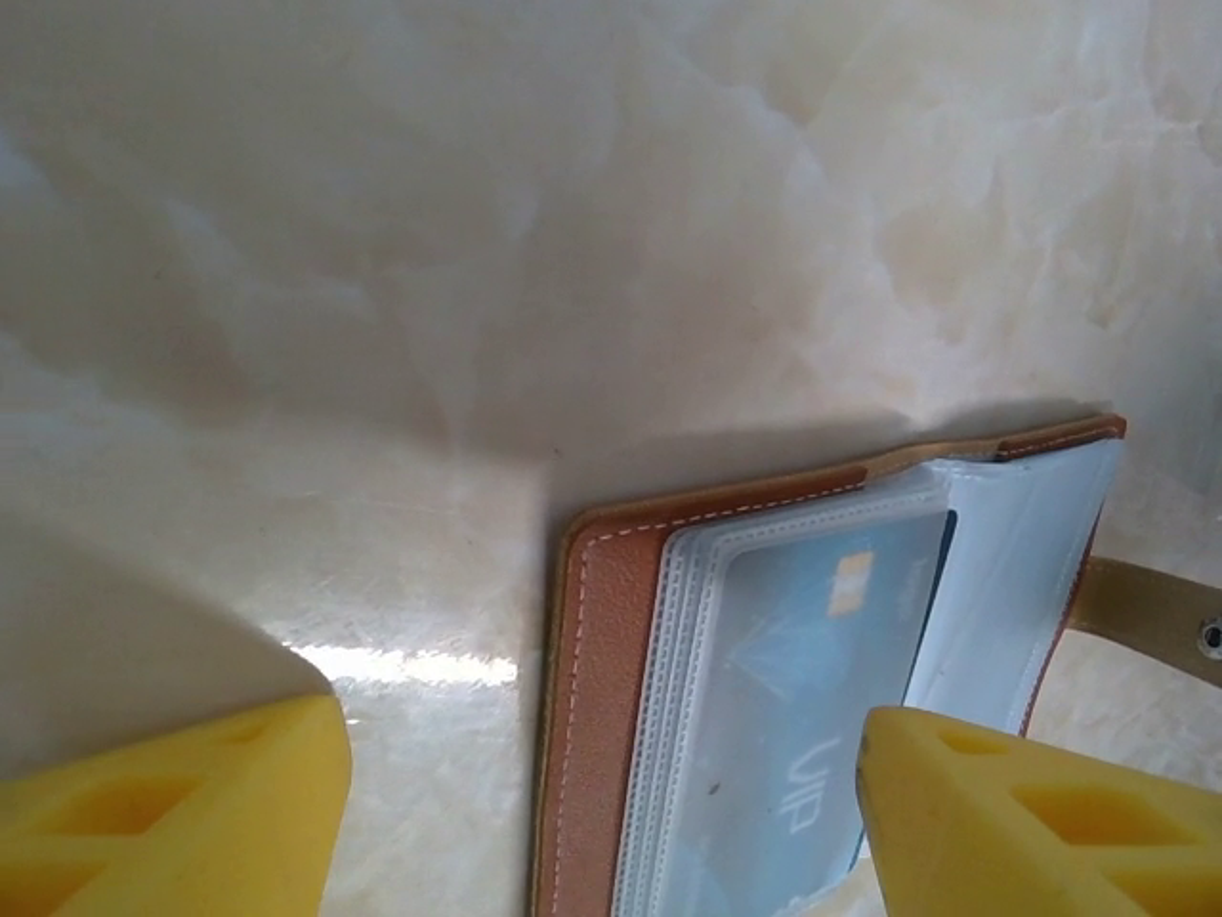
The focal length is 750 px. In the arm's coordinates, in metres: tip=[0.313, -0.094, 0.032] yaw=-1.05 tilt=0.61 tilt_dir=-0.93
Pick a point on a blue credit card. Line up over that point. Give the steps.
Blue credit card: pixel (812, 679)
Where the gripper would land: (541, 674)
Gap right in the image ≈ 0.047 m
Gap up in the image ≈ -0.014 m
Image right, in the arm's axes = (cos(yaw), sin(yaw)) = (cos(-1.05), sin(-1.05)) = (0.498, -0.867)
Image up, in the arm's axes = (-sin(yaw), cos(yaw)) = (0.867, 0.498)
Move = gap right × image right + gap up × image up = 0.047 × (0.498, -0.867) + (-0.014) × (0.867, 0.498) = (0.011, -0.048) m
New position = tip + move = (0.313, -0.094) + (0.011, -0.048) = (0.324, -0.142) m
Distance to move = √(0.011² + (-0.048)²) = 0.049 m
Lined up before the move (within 0.02 m)? 0.049 ≥ 0.02, so no
